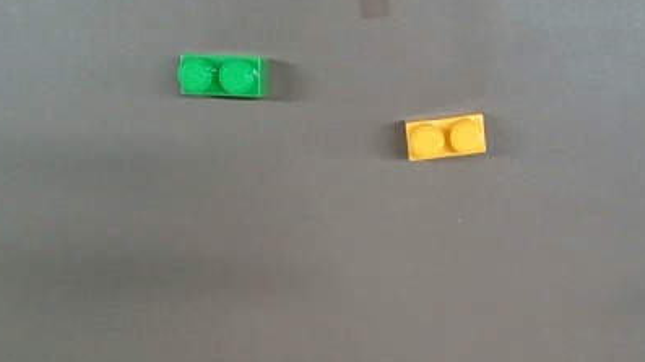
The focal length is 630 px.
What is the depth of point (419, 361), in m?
0.591
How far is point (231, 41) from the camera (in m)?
0.522
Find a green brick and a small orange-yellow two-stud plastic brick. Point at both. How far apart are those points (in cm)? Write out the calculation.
Green brick: pixel (207, 77), depth ~ 47.8 cm
Small orange-yellow two-stud plastic brick: pixel (458, 135), depth ~ 49.5 cm
Gap across the image ~ 19.8 cm
Depth gap = 49.5 - 47.8 = 1.7 cm
Distance = sqrt(gap across the image**2 + depth gap**2) = sqrt(19.8**2 + 1.7**2) = 19.9 cm
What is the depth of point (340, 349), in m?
0.589
